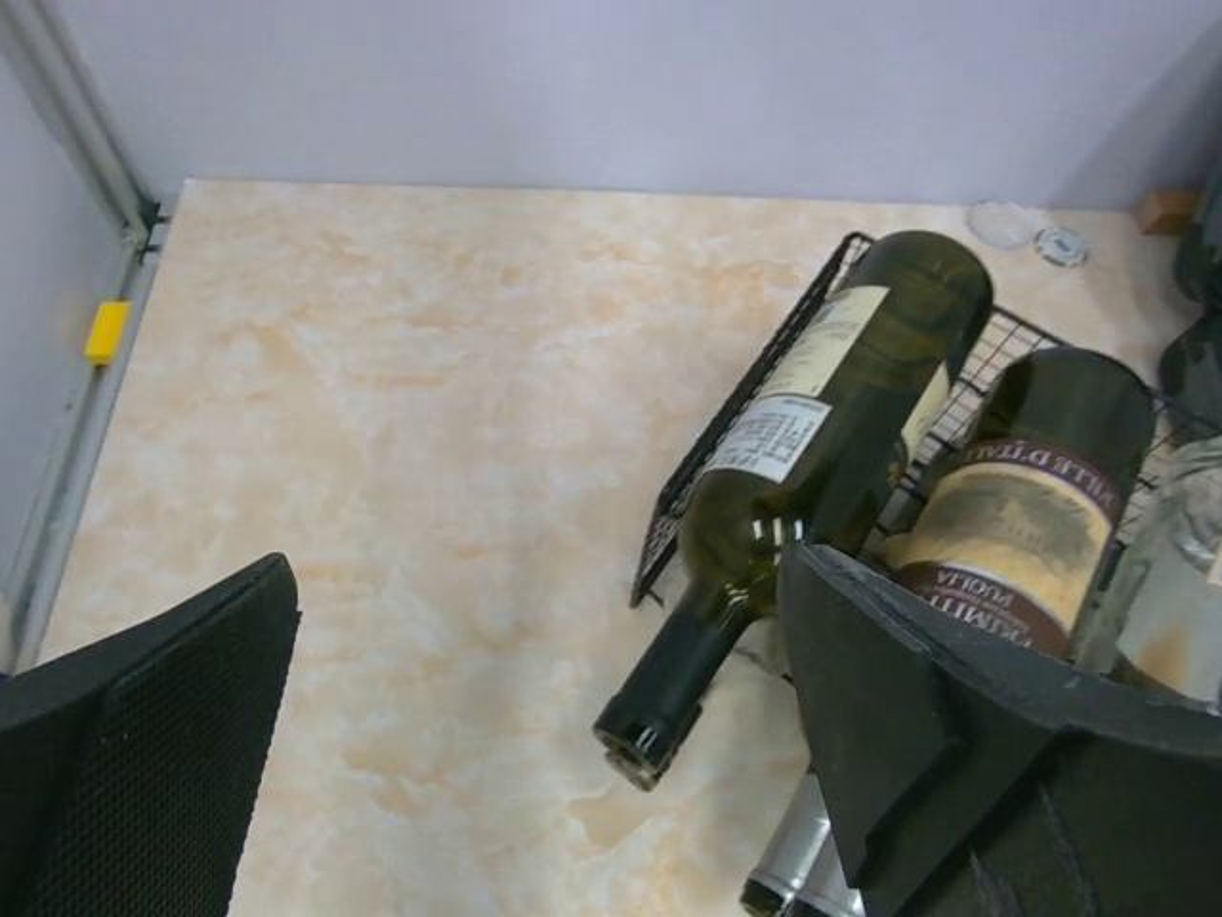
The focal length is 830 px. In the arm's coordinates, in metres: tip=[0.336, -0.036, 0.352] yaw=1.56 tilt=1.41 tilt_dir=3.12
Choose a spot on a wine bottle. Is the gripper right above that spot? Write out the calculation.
Wine bottle: pixel (812, 453)
Spot straight below the gripper: (525, 823)
Offset right in the picture ~ 0.113 m
Offset up in the picture ~ 0.115 m
Picture right, in the arm's axes = (cos(yaw), sin(yaw)) = (cos(1.56), sin(1.56)) = (0.011, 1.000)
Picture up, in the arm's axes = (-sin(yaw), cos(yaw)) = (-1.000, 0.011)
Move = offset right * picture right + offset up * picture up = 0.113 * (0.011, 1.000) + 0.115 * (-1.000, 0.011) = (-0.114, 0.114) m
Target = tip + move = (0.336, -0.036) + (-0.114, 0.114) = (0.222, 0.078) m
Distance to move = sqrt((-0.114)**2 + 0.114**2) = 0.161 m
Lined up (within 0.02 m)? 0.161 >= 0.02, so no
